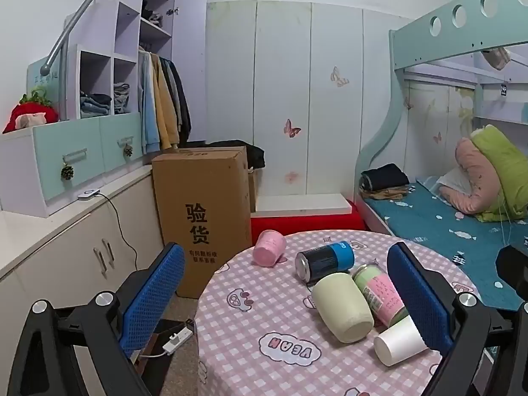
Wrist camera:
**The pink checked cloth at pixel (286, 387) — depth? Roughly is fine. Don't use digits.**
ten inches

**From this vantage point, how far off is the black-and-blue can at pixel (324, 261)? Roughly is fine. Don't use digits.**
nineteen inches

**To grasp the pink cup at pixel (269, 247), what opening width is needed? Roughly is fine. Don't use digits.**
three inches

